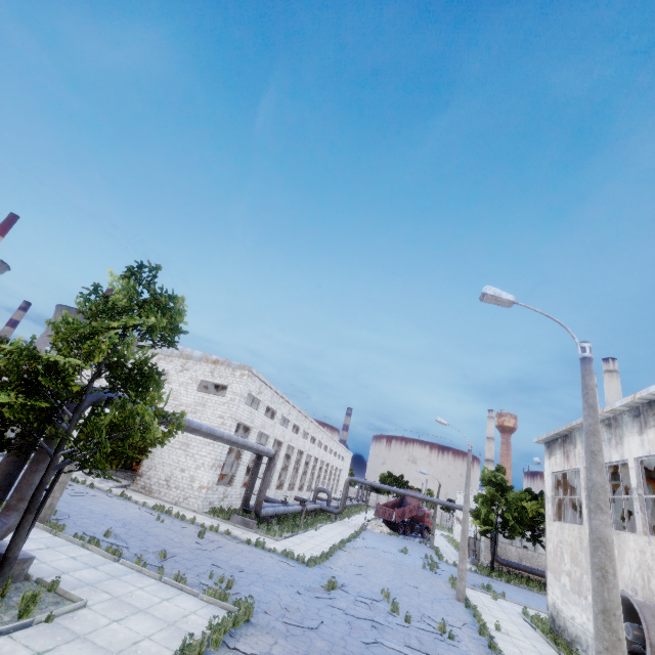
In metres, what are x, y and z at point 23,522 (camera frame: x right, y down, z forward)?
(-7.30, 4.68, 7.86)

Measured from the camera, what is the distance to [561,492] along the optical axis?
18.4 meters

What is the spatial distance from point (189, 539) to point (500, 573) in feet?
99.2

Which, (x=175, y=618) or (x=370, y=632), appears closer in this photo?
(x=175, y=618)

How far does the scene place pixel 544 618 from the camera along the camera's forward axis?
19.2m

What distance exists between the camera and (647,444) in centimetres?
1195

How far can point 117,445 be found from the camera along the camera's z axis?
926 centimetres

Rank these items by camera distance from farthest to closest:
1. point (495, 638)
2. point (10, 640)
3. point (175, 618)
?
point (495, 638)
point (175, 618)
point (10, 640)

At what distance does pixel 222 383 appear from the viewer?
28.4 m

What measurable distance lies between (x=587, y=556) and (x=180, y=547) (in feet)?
61.0

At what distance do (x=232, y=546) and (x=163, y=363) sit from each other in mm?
18469

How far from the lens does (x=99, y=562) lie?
11.4m

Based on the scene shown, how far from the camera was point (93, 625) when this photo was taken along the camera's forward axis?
792 centimetres

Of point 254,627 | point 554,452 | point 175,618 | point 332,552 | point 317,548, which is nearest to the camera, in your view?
point 175,618

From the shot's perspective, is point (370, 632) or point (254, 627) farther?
point (370, 632)

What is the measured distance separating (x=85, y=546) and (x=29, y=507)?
239 inches

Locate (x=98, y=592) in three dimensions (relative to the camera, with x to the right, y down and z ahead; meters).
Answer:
(-6.63, 7.67, 9.49)

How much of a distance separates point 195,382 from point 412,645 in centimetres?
2365

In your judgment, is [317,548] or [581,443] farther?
[317,548]

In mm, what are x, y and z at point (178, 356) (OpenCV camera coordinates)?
(-13761, 2696, 30266)

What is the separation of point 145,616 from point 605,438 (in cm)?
1847

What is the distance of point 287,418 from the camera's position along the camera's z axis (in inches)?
1501

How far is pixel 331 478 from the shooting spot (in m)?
64.4
